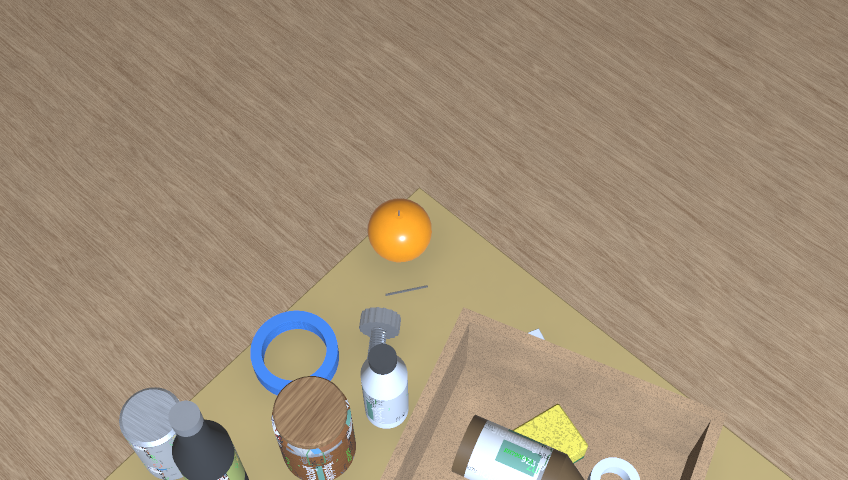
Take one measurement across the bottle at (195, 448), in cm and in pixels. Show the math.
True span ≈ 5.9 cm
Edges: (173, 459), (228, 434)
Apparent span = √((228 - 173)² + (459 - 434)²) = 60 px
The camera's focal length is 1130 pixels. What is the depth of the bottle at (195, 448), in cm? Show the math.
Distance = focal length × true span / apparent span = 1130 × 5.9 / 60 = 111.1 cm
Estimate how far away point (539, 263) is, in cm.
215.9
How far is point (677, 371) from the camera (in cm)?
205.1
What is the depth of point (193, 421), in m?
1.059
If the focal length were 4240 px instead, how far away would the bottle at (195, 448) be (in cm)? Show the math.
Distance = focal length × true span / apparent span = 4240 × 5.9 / 60 = 416.9 cm
